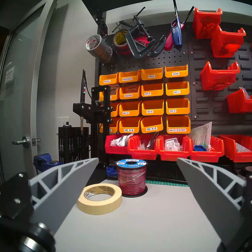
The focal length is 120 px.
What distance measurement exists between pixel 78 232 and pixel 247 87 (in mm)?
756

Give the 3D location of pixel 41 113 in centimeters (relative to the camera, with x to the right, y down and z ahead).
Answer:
(-70.9, -10.8, 100.0)

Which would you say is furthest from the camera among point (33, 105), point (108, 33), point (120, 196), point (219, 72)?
point (33, 105)

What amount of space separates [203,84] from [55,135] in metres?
1.023

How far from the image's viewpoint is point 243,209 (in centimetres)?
3.9

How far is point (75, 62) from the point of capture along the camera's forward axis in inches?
34.83

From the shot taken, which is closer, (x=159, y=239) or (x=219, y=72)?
(x=159, y=239)

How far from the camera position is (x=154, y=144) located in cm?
40.9

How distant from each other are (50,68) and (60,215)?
1214mm

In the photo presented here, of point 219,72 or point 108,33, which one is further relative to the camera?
point 108,33

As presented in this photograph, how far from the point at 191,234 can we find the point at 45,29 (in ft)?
4.718

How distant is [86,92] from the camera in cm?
78.3

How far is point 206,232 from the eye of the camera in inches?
6.85

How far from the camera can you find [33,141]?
33.64 inches

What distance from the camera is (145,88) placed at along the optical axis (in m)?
0.529

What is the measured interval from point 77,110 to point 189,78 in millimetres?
487

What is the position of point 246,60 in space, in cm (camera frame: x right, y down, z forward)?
(54.8, -30.4, 41.9)

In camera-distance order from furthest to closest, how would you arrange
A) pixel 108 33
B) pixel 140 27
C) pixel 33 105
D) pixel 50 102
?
pixel 50 102 > pixel 33 105 > pixel 108 33 > pixel 140 27

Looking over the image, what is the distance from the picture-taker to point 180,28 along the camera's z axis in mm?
413

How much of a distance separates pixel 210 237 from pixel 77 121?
2.944 feet

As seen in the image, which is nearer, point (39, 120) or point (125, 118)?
point (125, 118)

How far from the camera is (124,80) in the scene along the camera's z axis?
0.542 m

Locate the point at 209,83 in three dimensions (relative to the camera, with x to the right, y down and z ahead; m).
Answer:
(0.298, -0.154, 0.398)
